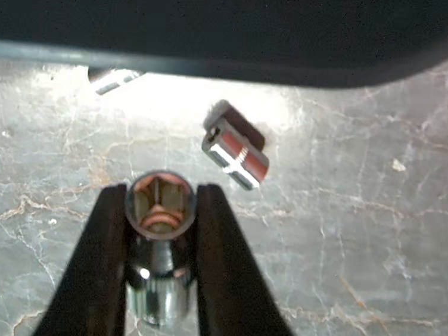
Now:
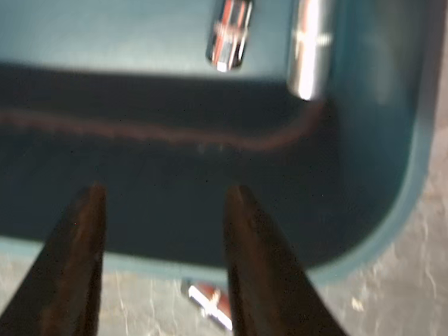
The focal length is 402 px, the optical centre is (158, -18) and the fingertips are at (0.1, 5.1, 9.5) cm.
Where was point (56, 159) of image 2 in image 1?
out of view
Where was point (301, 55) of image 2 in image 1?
out of view
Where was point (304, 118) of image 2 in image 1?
out of view
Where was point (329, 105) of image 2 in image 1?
out of view
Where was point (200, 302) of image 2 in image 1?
[223, 158]
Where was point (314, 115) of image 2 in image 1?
out of view
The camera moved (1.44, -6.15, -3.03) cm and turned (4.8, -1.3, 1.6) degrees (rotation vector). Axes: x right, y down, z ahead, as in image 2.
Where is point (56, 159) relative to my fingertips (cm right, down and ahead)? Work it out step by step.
Match in image 1: out of view, so can't triangulate
Depth ≈ 18.9 cm
Right of the camera ≈ -4.8 cm
Down from the camera ≈ 7.8 cm
Offset = (right, down, depth) - fingertips = (-4.8, 7.8, 18.9) - (0.1, 5.1, 9.5) = (-4.9, 2.7, 9.4) cm
Between the fingers? no
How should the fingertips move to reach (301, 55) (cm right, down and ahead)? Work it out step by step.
Match in image 1: out of view, so can't triangulate
Depth ≈ 16.9 cm
Right of the camera ≈ 6.0 cm
Down from the camera ≈ 2.8 cm
Offset = (right, down, depth) - fingertips = (6.0, 2.8, 16.9) - (0.1, 5.1, 9.5) = (5.9, -2.3, 7.4) cm
Between the fingers? no
